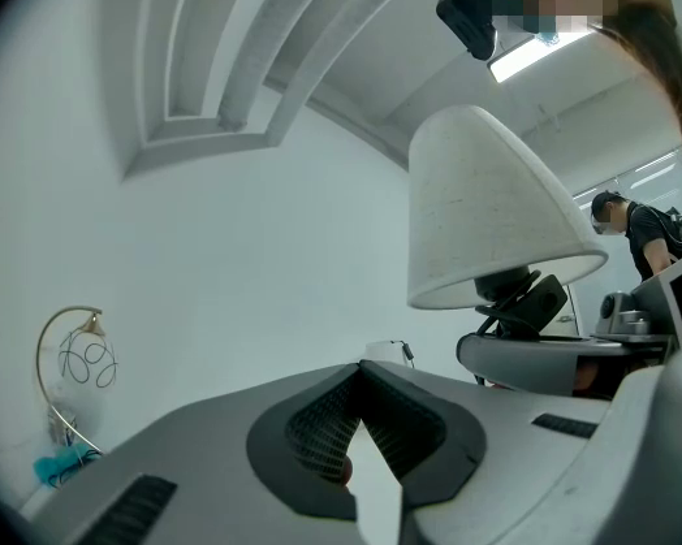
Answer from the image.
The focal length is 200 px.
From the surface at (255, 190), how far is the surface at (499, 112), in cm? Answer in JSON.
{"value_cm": 309.6}

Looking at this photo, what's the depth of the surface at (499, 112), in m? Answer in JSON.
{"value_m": 1.623}

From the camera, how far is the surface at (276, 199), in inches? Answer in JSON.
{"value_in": 31.8}

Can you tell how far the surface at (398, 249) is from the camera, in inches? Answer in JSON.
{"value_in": 46.7}

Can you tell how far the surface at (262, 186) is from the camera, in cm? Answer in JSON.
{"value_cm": 78.7}

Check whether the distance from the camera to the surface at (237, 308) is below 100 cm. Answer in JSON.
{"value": true}

